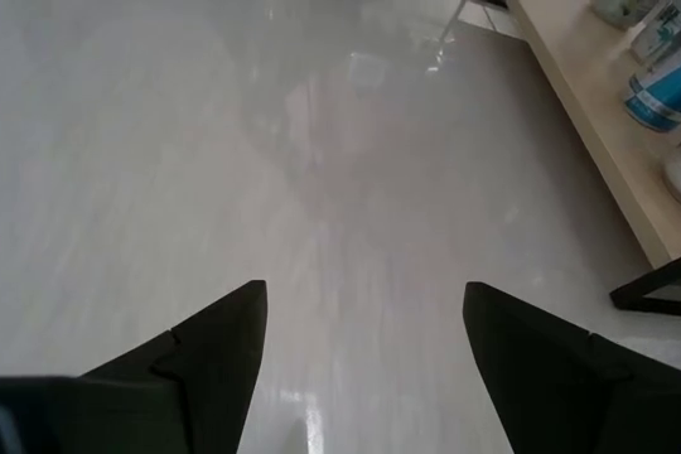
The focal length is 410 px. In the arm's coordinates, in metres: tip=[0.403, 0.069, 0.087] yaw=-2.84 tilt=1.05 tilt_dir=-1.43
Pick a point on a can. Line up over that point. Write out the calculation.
Can: pixel (670, 87)
Going straight down, the gripper lands at: (294, 399)
Gap right in the picture ~ 0.260 m
Gap up in the picture ~ 0.223 m
Picture right, in the arm's axes = (cos(yaw), sin(yaw)) = (cos(-2.84), sin(-2.84)) = (-0.955, -0.297)
Picture up, in the arm's axes = (-sin(yaw), cos(yaw)) = (0.297, -0.955)
Move = gap right * picture right + gap up * picture up = 0.260 * (-0.955, -0.297) + 0.223 * (0.297, -0.955) = (-0.182, -0.290) m
Goal = tip + move = (0.403, 0.069) + (-0.182, -0.290) = (0.221, -0.221) m
Length of the move = sqrt((-0.182)**2 + (-0.290)**2) = 0.342 m
Already lined up (within 0.02 m)? 0.342 >= 0.02, so no
